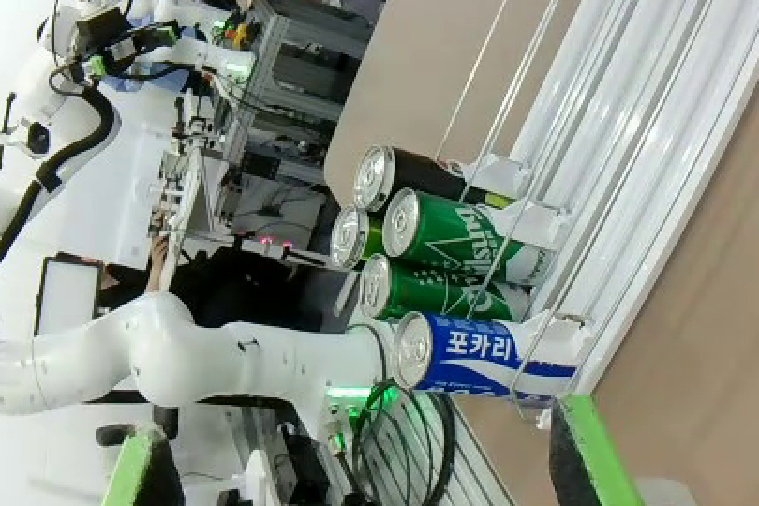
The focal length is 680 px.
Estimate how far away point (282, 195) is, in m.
3.44
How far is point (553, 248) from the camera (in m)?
0.54
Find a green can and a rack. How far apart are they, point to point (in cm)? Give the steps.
Green can: at (433, 233), depth ~ 48.5 cm
Rack: at (675, 27), depth ~ 46.9 cm
Difference across the image ~ 23.9 cm
Depth difference = 48.5 - 46.9 = 1.6 cm
Total distance = sqrt(difference across the image**2 + depth difference**2) = sqrt(23.9**2 + 1.6**2) = 24.0 cm
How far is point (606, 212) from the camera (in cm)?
50.4
